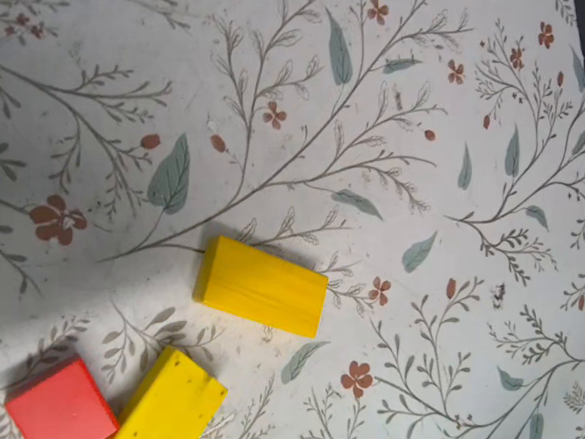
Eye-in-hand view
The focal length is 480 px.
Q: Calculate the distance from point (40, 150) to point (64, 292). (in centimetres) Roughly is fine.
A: 5 cm
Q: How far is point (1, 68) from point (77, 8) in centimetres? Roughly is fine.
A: ~4 cm
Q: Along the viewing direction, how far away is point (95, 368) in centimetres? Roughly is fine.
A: That's 18 cm.
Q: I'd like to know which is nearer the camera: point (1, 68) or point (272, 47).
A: That would be point (1, 68).
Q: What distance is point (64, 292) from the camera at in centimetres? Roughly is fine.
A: Its depth is about 18 cm.
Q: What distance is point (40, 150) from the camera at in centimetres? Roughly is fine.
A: 18 cm from the camera.
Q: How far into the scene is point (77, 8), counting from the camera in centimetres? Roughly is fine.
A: Somewhere near 19 cm.
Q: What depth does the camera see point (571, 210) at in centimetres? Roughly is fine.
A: Depth: 36 cm.
